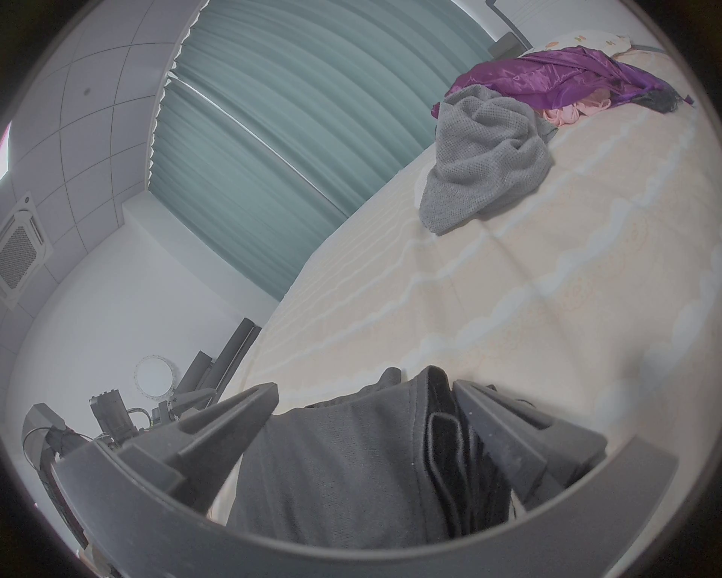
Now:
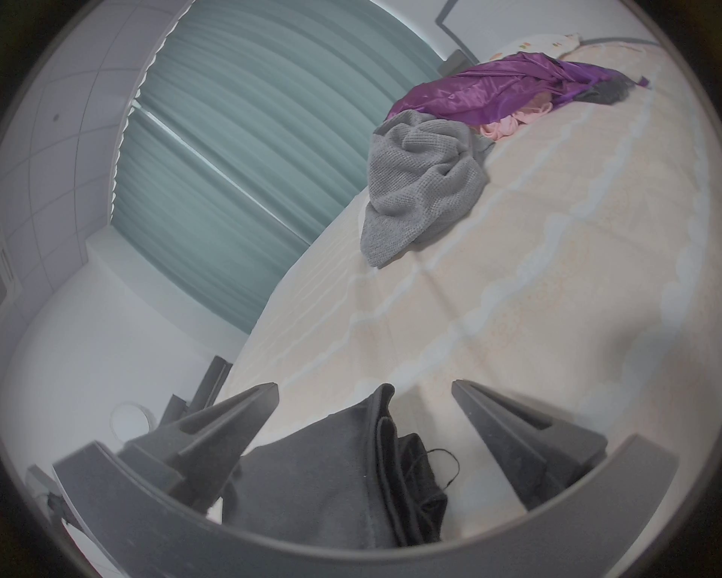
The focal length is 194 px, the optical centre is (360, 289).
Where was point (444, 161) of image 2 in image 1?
[515, 137]
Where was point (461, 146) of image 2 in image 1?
[530, 125]
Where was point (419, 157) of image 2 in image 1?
[490, 129]
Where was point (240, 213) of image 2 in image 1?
[280, 182]
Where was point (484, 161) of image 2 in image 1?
[547, 144]
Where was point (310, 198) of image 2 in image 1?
[351, 170]
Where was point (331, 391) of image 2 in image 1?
[386, 348]
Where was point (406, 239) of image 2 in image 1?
[476, 205]
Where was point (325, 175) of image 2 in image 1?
[369, 148]
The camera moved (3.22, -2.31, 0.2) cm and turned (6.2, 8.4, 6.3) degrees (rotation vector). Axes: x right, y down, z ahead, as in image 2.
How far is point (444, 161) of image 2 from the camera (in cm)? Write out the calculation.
Same point in image 1: (515, 137)
Lens distortion: too large to triangulate
Depth ≈ 16.1 cm
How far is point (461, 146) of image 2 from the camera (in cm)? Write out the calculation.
Same point in image 1: (530, 125)
Lens distortion: too large to triangulate
Depth ≈ 16.3 cm
